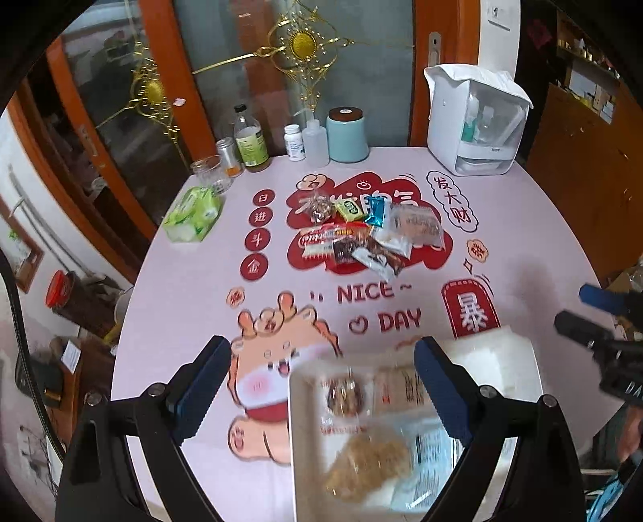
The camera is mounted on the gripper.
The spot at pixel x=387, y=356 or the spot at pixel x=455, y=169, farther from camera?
the spot at pixel x=455, y=169

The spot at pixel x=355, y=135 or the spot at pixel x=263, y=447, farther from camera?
the spot at pixel x=355, y=135

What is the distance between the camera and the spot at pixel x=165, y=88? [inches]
approx. 17.0 inches

